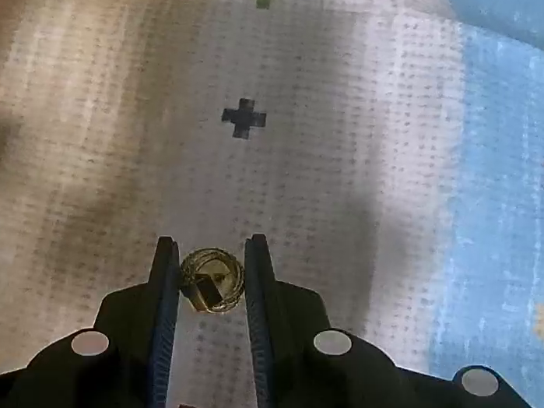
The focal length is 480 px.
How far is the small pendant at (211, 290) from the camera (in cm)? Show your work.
Physical size ≈ 1.7 cm
Edge pixels: (211, 248), (211, 313)
Apparent size = 313 − 248 = 65 px
Distance = focal length × physical size ÷ apparent size = 480 × 1.7 ÷ 65 = 12.6 cm
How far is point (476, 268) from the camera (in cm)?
15.1
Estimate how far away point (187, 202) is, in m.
0.17
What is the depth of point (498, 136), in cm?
16.5
